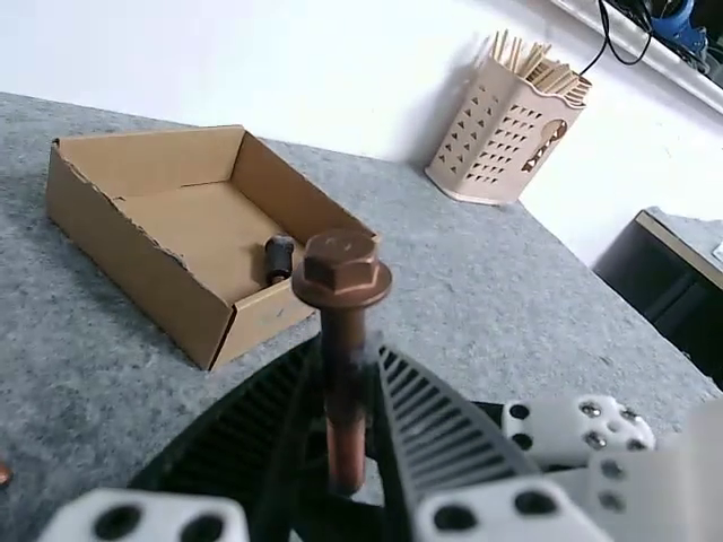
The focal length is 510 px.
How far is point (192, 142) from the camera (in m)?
0.369
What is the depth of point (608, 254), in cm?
112.8
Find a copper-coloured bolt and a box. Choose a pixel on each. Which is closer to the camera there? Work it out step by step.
Copper-coloured bolt: at (340, 279), depth ≈ 9.9 cm
Box: at (174, 211), depth ≈ 36.6 cm
Depths: 9.9 < 36.6
Closer: copper-coloured bolt
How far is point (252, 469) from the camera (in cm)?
8.5
